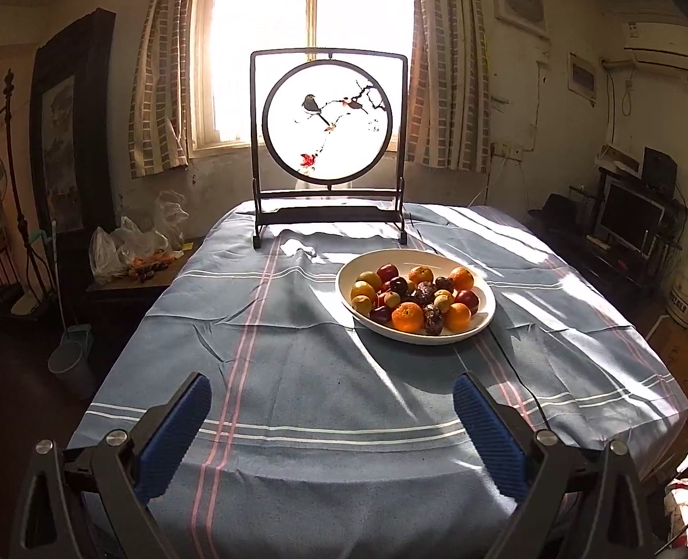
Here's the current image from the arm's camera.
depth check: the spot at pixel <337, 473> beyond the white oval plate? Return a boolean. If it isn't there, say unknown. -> false
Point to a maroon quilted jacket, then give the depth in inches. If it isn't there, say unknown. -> unknown
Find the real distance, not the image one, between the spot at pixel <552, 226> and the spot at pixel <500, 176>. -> 14.8 inches
